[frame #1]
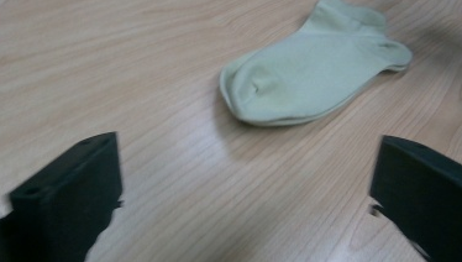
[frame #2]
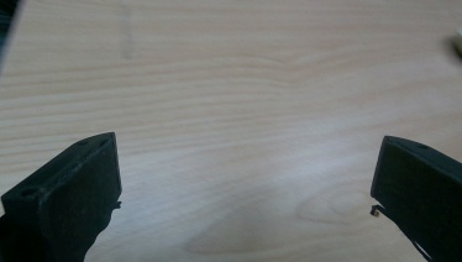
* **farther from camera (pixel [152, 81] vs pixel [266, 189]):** pixel [152, 81]
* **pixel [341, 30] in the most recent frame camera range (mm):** 264
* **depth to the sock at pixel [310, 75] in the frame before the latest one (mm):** 207
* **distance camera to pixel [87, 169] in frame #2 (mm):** 69
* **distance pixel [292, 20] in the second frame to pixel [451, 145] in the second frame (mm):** 167
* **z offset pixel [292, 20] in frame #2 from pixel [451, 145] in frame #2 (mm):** 83
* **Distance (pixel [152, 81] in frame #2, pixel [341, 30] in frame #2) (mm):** 192
